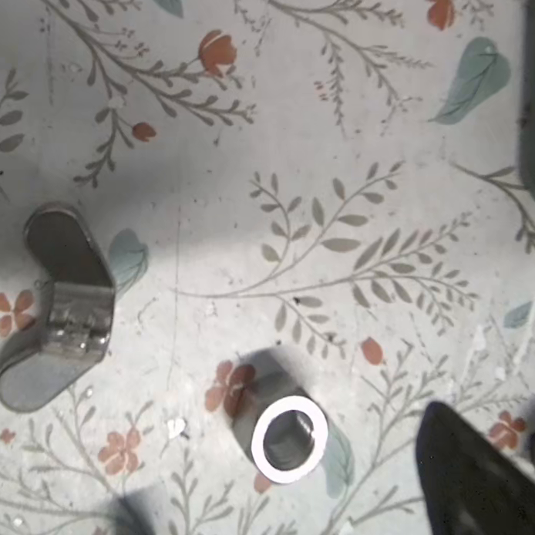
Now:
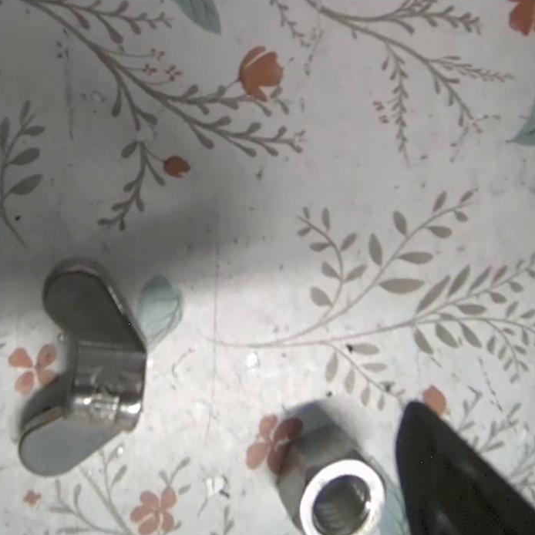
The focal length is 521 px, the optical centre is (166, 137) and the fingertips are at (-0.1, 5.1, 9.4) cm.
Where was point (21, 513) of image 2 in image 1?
out of view
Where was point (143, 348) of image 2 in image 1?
[112, 288]
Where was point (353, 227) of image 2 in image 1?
[298, 191]
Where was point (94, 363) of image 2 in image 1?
[68, 298]
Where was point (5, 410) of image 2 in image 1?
out of view
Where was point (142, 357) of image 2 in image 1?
[111, 296]
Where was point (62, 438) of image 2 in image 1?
[36, 374]
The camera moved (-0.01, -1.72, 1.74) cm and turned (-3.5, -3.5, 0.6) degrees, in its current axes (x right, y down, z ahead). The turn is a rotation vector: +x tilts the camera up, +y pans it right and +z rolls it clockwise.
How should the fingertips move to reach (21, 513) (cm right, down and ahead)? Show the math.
In image 1: out of view, so can't triangulate
Depth ≈ 13.1 cm
Right of the camera ≈ -3.7 cm
Down from the camera ≈ 8.9 cm
From the fingertips = (right, down, depth) - fingertips = (-3.7, 8.9, 13.1) - (-0.1, 5.1, 9.4) = (-3.6, 3.8, 3.7) cm
Between the fingers? no
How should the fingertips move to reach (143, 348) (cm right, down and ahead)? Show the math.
In image 1: (112, 288)
Lens distortion: small
Without the rotation = (112, 288) rotated by (3.5, 3.5, -0.6) degrees = (146, 254)
Shift in y = 254 - 348 = -94 px
Pixels from centre = 254 - 137 = 117 px
Depth = (focal length · move down - pixels from centre · move ahead) / shift = (521 · (-1.72) - 117 · 1.74) / (-94) = (-896.12 - 203.58) / (-94) = -1099.7 / (-94) = 11.7 cm
Right of the camera ≈ -0.5 cm
Down from the camera ≈ 4.4 cm
From the fingertips = (right, down, depth) - fingertips = (-0.5, 4.4, 11.7) - (-0.1, 5.1, 9.4) = (-0.4, -0.7, 2.3) cm
Between the fingers? no
